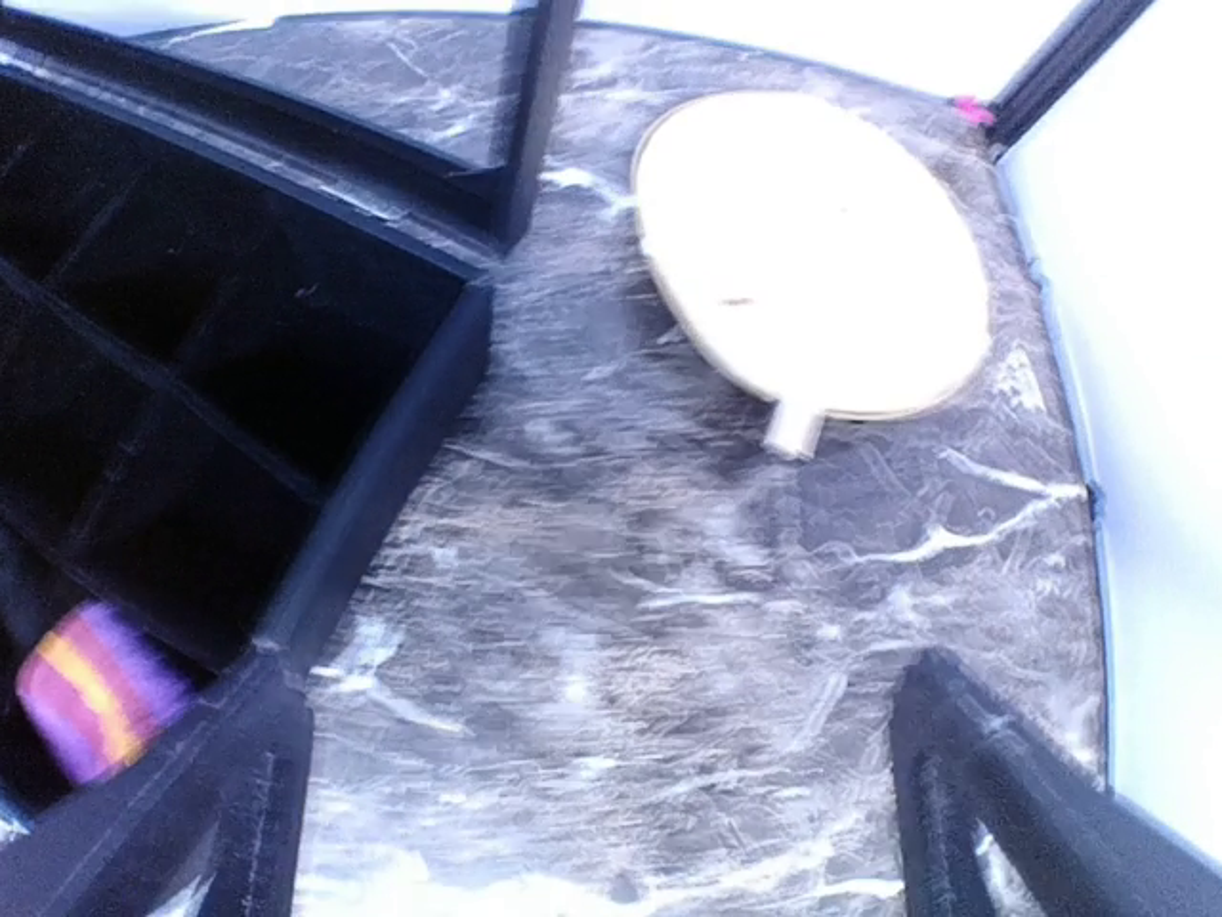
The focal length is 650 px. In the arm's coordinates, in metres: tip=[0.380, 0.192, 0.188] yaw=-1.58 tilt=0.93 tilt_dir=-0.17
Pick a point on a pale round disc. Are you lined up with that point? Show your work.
Pale round disc: at (812, 258)
Spot straight below the gripper: (511, 670)
Error right in the image ~ 0.143 m
Error up in the image ~ 0.196 m
Image right, in the arm's axes = (cos(yaw), sin(yaw)) = (cos(-1.58), sin(-1.58)) = (-0.009, -1.000)
Image up, in the arm's axes = (-sin(yaw), cos(yaw)) = (1.000, -0.009)
Move = error right * image right + error up * image up = 0.143 * (-0.009, -1.000) + 0.196 * (1.000, -0.009) = (0.195, -0.145) m
Target = tip + move = (0.380, 0.192) + (0.195, -0.145) = (0.575, 0.047) m
Length of the move = sqrt(0.195**2 + (-0.145)**2) = 0.243 m
Lined up (within 0.02 m)? 0.243 >= 0.02, so no
